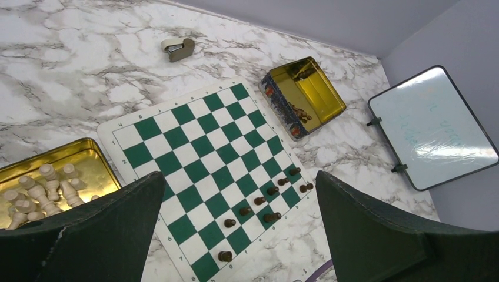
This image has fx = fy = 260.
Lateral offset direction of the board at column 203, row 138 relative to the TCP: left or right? Left.
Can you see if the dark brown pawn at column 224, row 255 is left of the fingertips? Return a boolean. True
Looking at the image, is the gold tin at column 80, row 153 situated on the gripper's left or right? Left.
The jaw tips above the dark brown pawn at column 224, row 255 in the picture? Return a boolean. True.
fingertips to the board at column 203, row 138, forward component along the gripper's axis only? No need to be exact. 25 cm.
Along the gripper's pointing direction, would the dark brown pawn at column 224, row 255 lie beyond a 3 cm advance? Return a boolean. True
